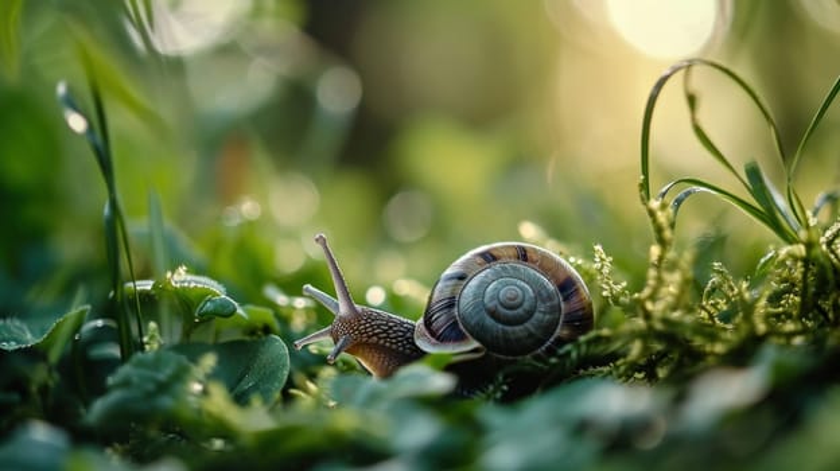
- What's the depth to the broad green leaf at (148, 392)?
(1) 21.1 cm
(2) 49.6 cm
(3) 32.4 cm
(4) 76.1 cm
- (1) 21.1 cm
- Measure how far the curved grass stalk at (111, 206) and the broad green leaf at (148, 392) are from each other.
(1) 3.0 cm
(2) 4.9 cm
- (2) 4.9 cm
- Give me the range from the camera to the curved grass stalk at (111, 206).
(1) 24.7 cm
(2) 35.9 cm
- (1) 24.7 cm
